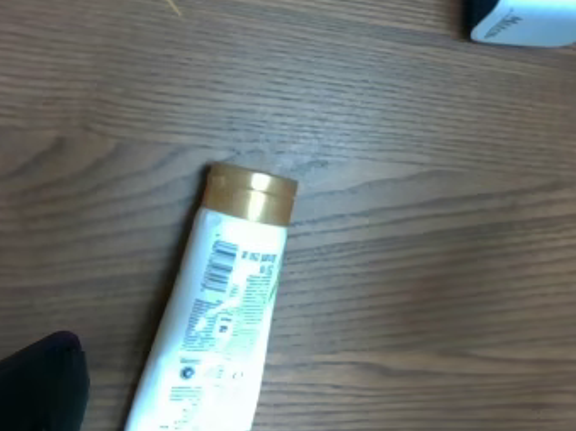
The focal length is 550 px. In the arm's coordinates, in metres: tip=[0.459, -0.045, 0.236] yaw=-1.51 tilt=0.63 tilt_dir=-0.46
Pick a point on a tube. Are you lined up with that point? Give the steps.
Tube: at (196, 396)
Going straight down, the gripper lands at: (232, 263)
Offset right in the image ≈ -0.015 m
Offset up in the image ≈ -0.069 m
Image right, in the arm's axes = (cos(yaw), sin(yaw)) = (cos(-1.51), sin(-1.51)) = (0.061, -0.998)
Image up, in the arm's axes = (-sin(yaw), cos(yaw)) = (0.998, 0.061)
Move = offset right × image right + offset up × image up = -0.015 × (0.061, -0.998) + (-0.069) × (0.998, 0.061) = (-0.070, 0.011) m
New position = tip + move = (0.459, -0.045) + (-0.070, 0.011) = (0.389, -0.034) m
Length of the move = √((-0.070)² + 0.011²) = 0.071 m
Lined up (within 0.02 m)? 0.071 ≥ 0.02, so no
